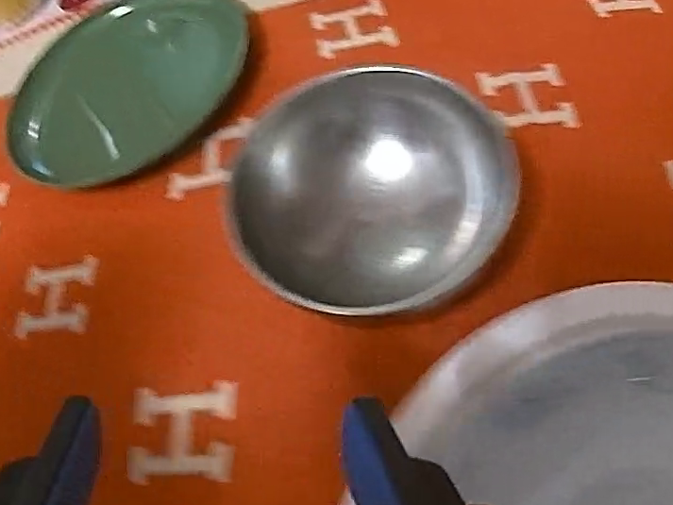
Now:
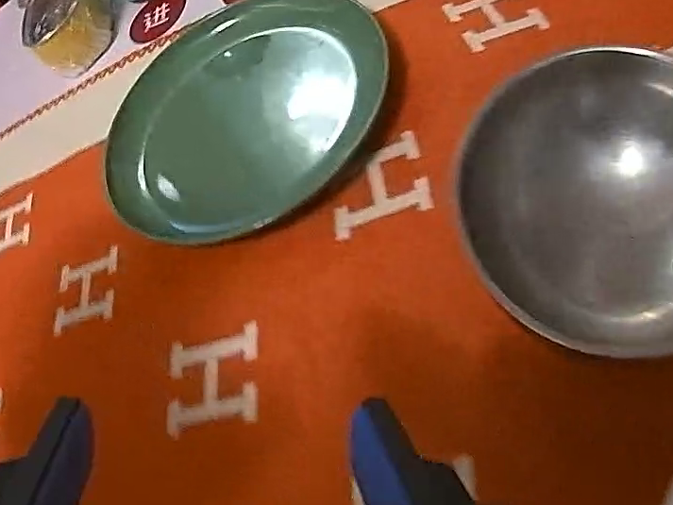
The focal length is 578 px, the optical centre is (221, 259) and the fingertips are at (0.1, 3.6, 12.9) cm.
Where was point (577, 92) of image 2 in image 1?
[362, 104]
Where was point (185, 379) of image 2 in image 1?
[37, 295]
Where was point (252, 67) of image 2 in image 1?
[140, 48]
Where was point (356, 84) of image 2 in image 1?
[214, 73]
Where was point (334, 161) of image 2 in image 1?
[177, 135]
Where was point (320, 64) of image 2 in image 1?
[193, 53]
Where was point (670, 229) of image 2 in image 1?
[409, 224]
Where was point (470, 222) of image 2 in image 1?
[238, 194]
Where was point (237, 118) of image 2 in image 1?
[118, 90]
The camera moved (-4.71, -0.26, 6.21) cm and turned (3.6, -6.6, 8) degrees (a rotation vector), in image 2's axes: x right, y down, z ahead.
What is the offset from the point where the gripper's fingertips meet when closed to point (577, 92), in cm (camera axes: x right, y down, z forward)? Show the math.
In image 1: (362, 104)
Lens distortion: too large to triangulate
Estimated depth ≈ 16.8 cm
Right of the camera ≈ 12.4 cm
Down from the camera ≈ -5.8 cm
From the fingertips = (right, down, depth) - fingertips = (12.4, -5.8, 16.8) - (0.1, 3.6, 12.9) = (12.3, -9.4, 3.9) cm
Is that point where the fingertips would close? no
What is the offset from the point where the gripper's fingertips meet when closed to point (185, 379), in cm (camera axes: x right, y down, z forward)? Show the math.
In image 1: (37, 295)
Lens distortion: too large to triangulate
Estimated depth ≈ 26.6 cm
Right of the camera = (x - centre x) × depth / focal length = (185 - 221) × 26.6 / 578 = -1.7 cm
Down from the camera = (y - centre y) × depth / focal length = (379 - 259) × 26.6 / 578 = 5.5 cm
From the fingertips = (right, down, depth) - fingertips = (-1.7, 5.5, 26.6) - (0.1, 3.6, 12.9) = (-1.8, 1.9, 13.7) cm
Is that point where the fingertips would close? no
